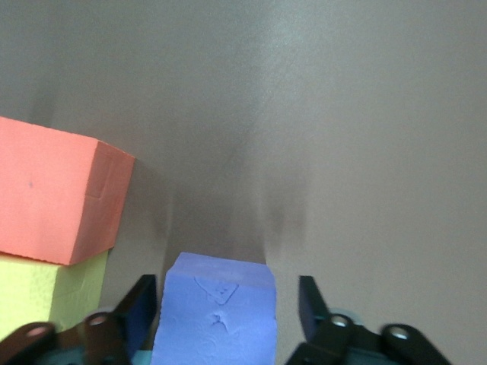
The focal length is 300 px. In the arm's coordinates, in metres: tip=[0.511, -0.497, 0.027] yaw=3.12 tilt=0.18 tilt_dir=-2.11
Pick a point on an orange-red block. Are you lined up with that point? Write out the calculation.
Orange-red block: pixel (53, 191)
Where the gripper would land: (227, 297)
Gap right in the picture ~ -0.081 m
Gap up in the picture ~ 0.059 m
Picture right, in the arm's axes = (cos(yaw), sin(yaw)) = (cos(3.12), sin(3.12)) = (-1.000, 0.022)
Picture up, in the arm's axes = (-sin(yaw), cos(yaw)) = (-0.022, -1.000)
Move = gap right * picture right + gap up * picture up = -0.081 * (-1.000, 0.022) + 0.059 * (-0.022, -1.000) = (0.080, -0.061) m
New position = tip + move = (0.511, -0.497) + (0.080, -0.061) = (0.591, -0.558) m
Length of the move = sqrt(0.080**2 + (-0.061)**2) = 0.101 m
Lined up (within 0.02 m)? 0.101 >= 0.02, so no
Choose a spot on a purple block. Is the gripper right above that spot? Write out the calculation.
Purple block: pixel (217, 312)
Where the gripper would land: (227, 297)
Gap right in the picture ~ -0.006 m
Gap up in the picture ~ 0.000 m
Picture right, in the arm's axes = (cos(yaw), sin(yaw)) = (cos(3.12), sin(3.12)) = (-1.000, 0.022)
Picture up, in the arm's axes = (-sin(yaw), cos(yaw)) = (-0.022, -1.000)
Move = gap right * picture right + gap up * picture up = -0.006 * (-1.000, 0.022) + 0.000 * (-0.022, -1.000) = (0.006, 0.000) m
New position = tip + move = (0.511, -0.497) + (0.006, 0.000) = (0.517, -0.497) m
Length of the move = sqrt(0.006**2 + 0.000**2) = 0.006 m
Lined up (within 0.02 m)? 0.006 < 0.02, so yes
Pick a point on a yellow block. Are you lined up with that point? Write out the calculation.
Yellow block: pixel (46, 292)
Where the gripper would land: (227, 297)
Gap right in the picture ~ -0.083 m
Gap up in the picture ~ 0.012 m
Picture right, in the arm's axes = (cos(yaw), sin(yaw)) = (cos(3.12), sin(3.12)) = (-1.000, 0.022)
Picture up, in the arm's axes = (-sin(yaw), cos(yaw)) = (-0.022, -1.000)
Move = gap right * picture right + gap up * picture up = -0.083 * (-1.000, 0.022) + 0.012 * (-0.022, -1.000) = (0.083, -0.014) m
New position = tip + move = (0.511, -0.497) + (0.083, -0.014) = (0.594, -0.511) m
Length of the move = sqrt(0.083**2 + (-0.014)**2) = 0.084 m
Lined up (within 0.02 m)? 0.084 >= 0.02, so no
